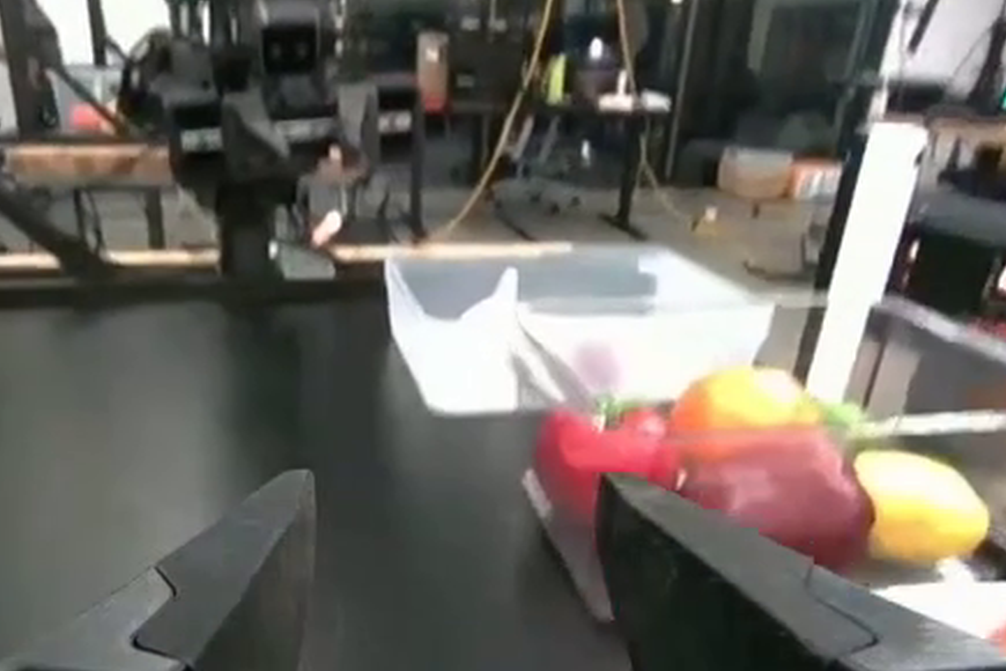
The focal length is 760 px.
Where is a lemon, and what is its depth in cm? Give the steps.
Location: (928, 528)
Edges: (914, 453), (934, 560)
Span in pixels = sqrt((934 - 914)^2 + (560 - 453)^2) = 109 px
Physical span: about 5.1 cm
Distance from the camera = focal length * physical span / span in pixels = 760 * 5.1 / 109 = 35.6 cm
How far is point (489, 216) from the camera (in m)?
4.794
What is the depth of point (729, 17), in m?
4.745
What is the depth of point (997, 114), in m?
3.549
